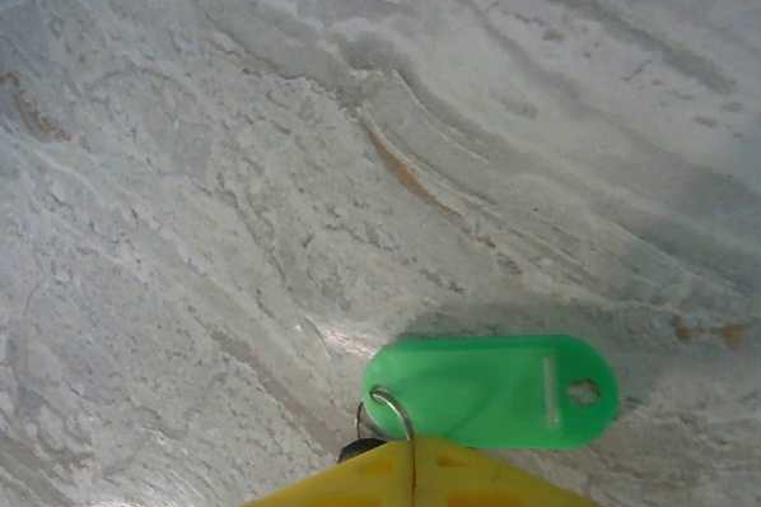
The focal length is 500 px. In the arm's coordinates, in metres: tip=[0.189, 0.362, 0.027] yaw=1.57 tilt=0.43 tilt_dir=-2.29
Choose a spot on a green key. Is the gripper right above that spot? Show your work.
Green key: at (490, 390)
Spot straight below the gripper: (431, 437)
Error right in the picture ≈ 0.013 m
Error up in the picture ≈ 0.013 m
Picture right, in the arm's axes = (cos(yaw), sin(yaw)) = (cos(1.57), sin(1.57)) = (0.001, 1.000)
Picture up, in the arm's axes = (-sin(yaw), cos(yaw)) = (-1.000, 0.001)
Move = error right * picture right + error up * picture up = 0.013 * (0.001, 1.000) + 0.013 * (-1.000, 0.001) = (-0.013, 0.013) m
Goal = tip + move = (0.189, 0.362) + (-0.013, 0.013) = (0.176, 0.375) m
Length of the move = sqrt((-0.013)^2 + 0.013^2) = 0.018 m
Lined up (within 0.02 m)? 0.018 < 0.02, so yes
